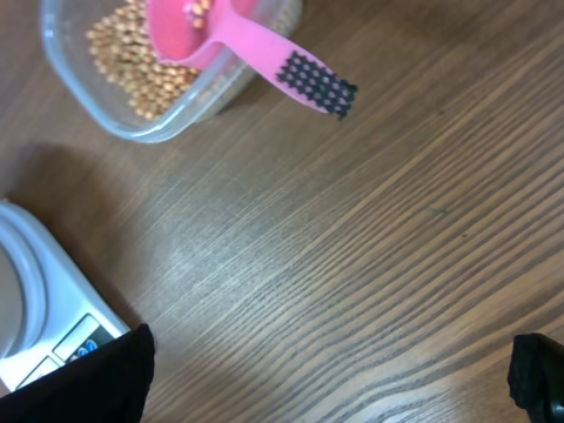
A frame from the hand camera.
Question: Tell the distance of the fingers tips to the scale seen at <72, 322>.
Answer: 33.9 centimeters.

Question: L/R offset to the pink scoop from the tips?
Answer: Left 9.5 centimeters.

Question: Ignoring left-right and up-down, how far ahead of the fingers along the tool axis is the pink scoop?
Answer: 18.3 centimeters.

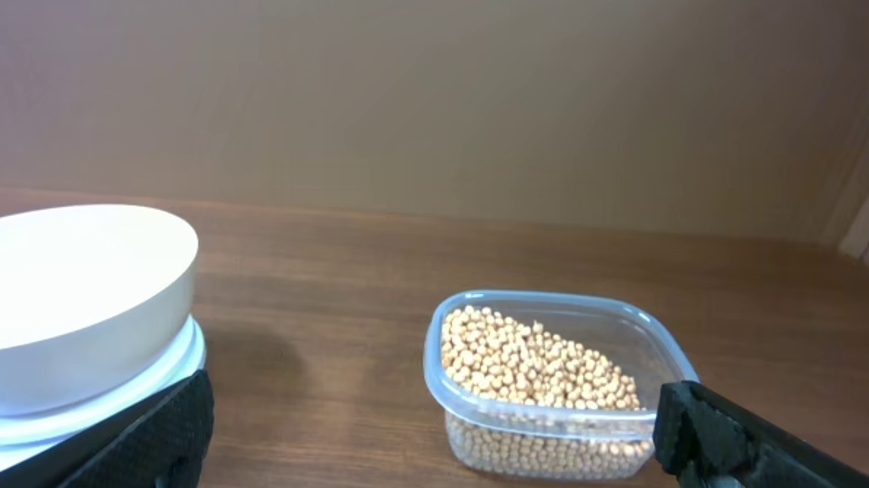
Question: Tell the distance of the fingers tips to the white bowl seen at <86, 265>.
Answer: 37.0 centimeters.

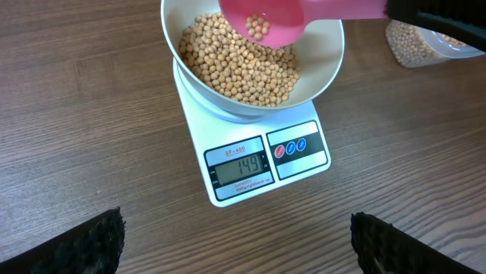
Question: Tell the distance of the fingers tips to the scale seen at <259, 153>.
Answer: 18.1 centimeters.

